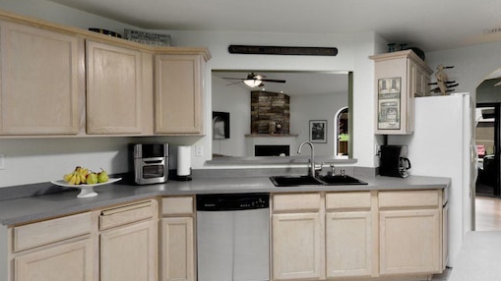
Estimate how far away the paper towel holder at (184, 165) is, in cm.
272.9
